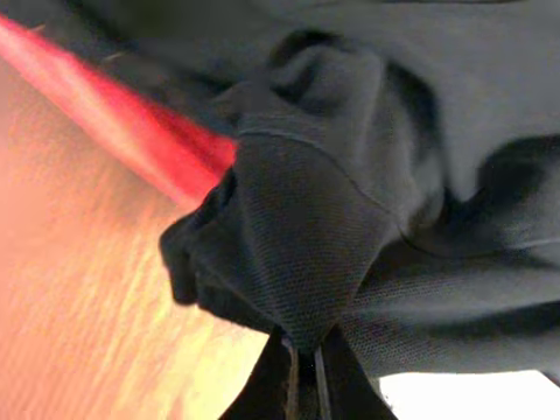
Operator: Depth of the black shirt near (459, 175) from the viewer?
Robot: 0.194 m, roughly.
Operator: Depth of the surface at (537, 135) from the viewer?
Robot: 0.190 m, roughly.
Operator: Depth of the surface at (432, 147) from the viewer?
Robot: 0.193 m, roughly.
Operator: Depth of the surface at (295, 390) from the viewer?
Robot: 0.062 m, roughly.
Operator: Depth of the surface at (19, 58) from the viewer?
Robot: 0.206 m, roughly.
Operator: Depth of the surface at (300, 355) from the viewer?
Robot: 0.073 m, roughly.
